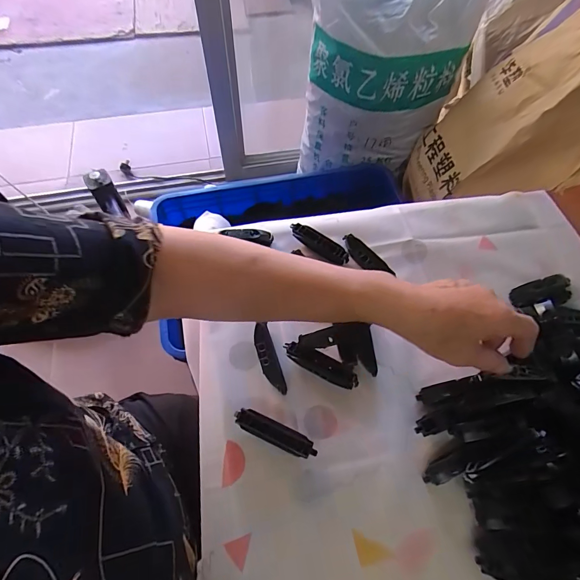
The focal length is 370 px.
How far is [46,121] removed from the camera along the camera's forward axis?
136.3 centimetres

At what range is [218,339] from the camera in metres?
0.396

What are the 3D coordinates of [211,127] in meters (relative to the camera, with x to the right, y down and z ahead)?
(-0.315, -0.655, 1.469)

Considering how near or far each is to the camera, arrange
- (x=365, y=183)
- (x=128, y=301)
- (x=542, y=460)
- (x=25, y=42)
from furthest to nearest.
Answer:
(x=25, y=42) → (x=365, y=183) → (x=542, y=460) → (x=128, y=301)

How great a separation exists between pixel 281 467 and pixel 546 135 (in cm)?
65.6

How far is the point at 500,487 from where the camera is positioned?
1.065 ft

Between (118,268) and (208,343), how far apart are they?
0.154 metres

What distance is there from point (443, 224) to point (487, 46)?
608 mm

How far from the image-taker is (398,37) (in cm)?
73.8

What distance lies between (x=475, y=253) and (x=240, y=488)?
376 millimetres

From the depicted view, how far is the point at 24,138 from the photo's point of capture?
136.3cm

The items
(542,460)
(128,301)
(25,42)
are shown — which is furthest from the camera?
(25,42)

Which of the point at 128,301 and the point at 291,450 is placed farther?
the point at 291,450

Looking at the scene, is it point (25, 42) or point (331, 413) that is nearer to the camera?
point (331, 413)

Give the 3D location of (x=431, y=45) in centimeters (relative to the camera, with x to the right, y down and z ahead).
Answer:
(28.4, -49.0, 73.3)

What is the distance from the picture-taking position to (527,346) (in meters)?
0.320

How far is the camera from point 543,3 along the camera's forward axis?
72.1 centimetres

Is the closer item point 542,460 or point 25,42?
point 542,460

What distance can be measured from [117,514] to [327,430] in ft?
0.625

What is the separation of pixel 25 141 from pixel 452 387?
165.7cm

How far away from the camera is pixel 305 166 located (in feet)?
3.439

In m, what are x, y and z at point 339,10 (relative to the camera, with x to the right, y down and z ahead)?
(0.094, -0.535, 0.700)

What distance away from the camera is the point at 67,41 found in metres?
1.581
